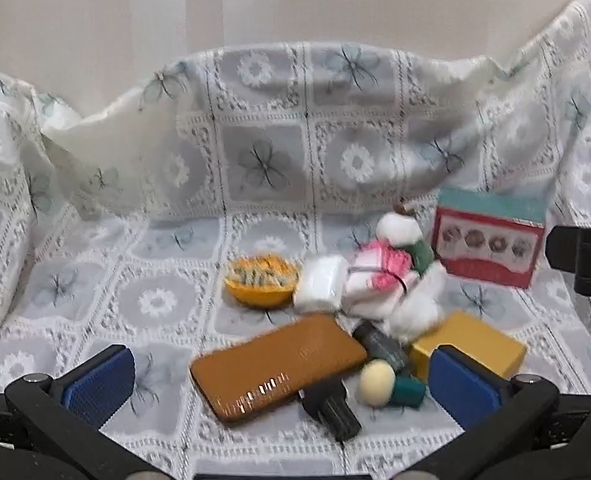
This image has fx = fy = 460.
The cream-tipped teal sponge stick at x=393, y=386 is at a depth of 36.2 centimeters.
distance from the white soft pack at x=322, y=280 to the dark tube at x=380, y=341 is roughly 9.6 centimeters
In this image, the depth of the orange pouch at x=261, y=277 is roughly 47.0 centimeters.
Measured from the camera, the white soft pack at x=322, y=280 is 47.2 centimeters away.
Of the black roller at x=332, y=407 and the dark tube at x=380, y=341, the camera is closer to the black roller.
